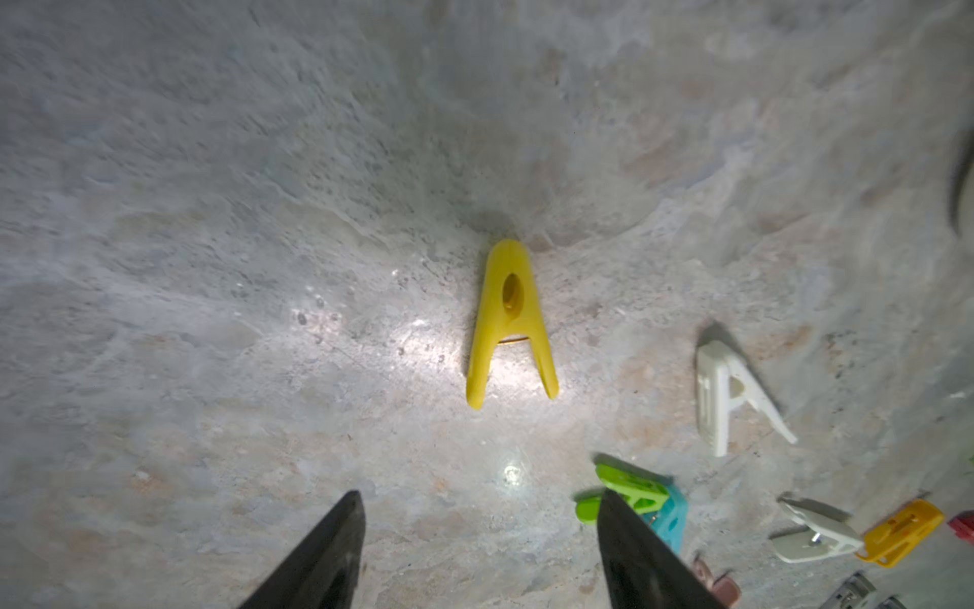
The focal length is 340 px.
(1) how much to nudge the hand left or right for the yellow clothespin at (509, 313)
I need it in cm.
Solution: right: 1
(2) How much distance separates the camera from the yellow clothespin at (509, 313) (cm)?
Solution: 11
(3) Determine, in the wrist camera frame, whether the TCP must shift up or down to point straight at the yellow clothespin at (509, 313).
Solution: up
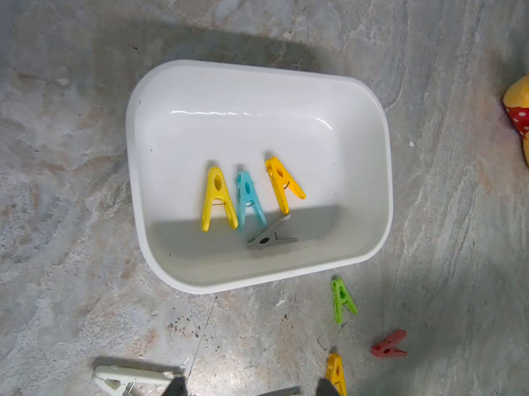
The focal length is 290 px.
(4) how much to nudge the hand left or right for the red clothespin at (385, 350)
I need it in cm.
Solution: right: 17
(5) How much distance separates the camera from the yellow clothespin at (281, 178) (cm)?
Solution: 31
